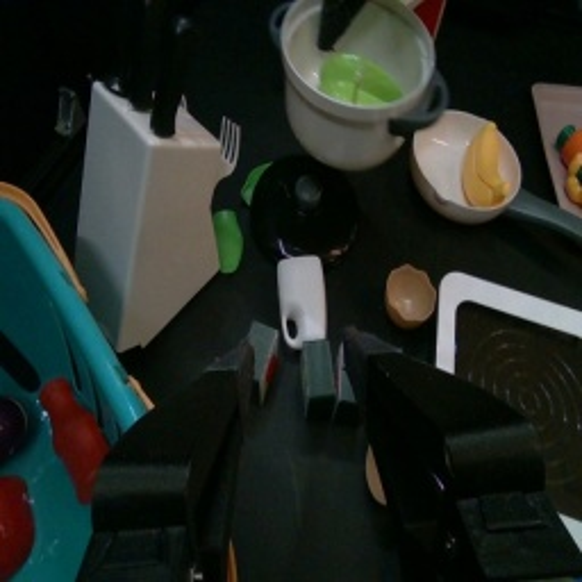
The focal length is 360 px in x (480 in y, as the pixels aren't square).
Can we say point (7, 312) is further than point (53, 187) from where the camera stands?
No

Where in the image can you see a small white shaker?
(303,296)

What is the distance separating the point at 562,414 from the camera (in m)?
0.297

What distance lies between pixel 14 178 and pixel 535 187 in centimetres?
57.5

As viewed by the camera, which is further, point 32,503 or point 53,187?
point 53,187

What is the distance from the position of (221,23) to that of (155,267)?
1.198 feet

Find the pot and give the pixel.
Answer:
(358, 92)

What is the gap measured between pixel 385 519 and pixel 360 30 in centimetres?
31.3

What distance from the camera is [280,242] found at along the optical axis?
343mm

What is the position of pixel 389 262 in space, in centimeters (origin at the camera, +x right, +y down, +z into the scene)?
(10.0, -2.4, 36.4)

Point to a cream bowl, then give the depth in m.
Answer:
[442,162], 0.409 m

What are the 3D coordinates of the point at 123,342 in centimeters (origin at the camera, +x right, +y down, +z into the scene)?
(-13.5, 2.9, 28.4)

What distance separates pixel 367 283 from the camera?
1.159ft

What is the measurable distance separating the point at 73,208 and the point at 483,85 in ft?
1.718

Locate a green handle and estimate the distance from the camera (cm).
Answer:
[228,242], 35.0 cm

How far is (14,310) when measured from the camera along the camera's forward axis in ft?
0.830

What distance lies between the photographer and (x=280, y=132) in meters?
0.428

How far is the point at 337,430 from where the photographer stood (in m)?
0.295

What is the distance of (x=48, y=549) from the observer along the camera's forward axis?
0.822 ft

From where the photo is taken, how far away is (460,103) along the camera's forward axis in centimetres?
46.7
